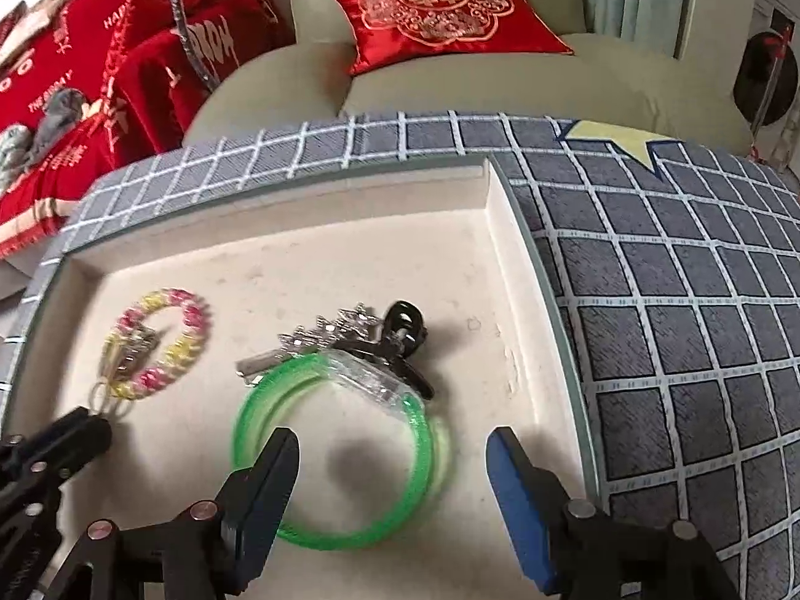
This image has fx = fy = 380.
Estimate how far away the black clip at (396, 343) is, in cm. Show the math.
Actual size ≈ 2.6 cm
Edges: (384, 366), (417, 307)
Apparent size = sqrt((417 - 384)^2 + (366 - 307)^2) = 68 px
Distance from the camera = focal length * actual size / apparent size = 380 * 2.6 / 68 = 14.5 cm
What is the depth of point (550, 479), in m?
0.086
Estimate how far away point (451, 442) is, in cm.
13.8
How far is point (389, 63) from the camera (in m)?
0.539
